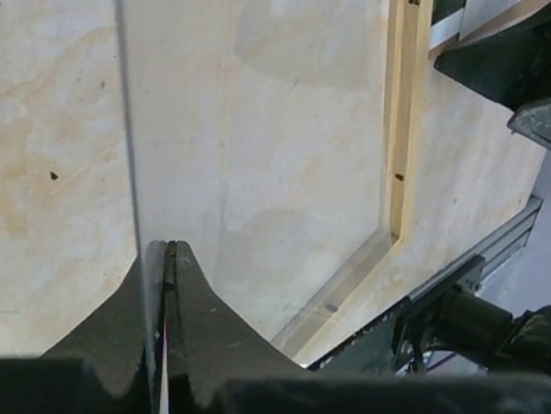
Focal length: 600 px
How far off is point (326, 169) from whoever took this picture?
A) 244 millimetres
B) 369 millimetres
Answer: B
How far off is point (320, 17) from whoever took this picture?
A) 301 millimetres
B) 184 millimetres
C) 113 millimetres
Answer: A
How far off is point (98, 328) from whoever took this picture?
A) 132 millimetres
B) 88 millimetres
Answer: B
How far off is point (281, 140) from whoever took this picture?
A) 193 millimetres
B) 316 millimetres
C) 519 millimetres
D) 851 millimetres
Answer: B
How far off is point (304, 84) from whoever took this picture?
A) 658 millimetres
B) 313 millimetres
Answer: B
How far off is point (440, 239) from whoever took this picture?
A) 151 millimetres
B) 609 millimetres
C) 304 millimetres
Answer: B
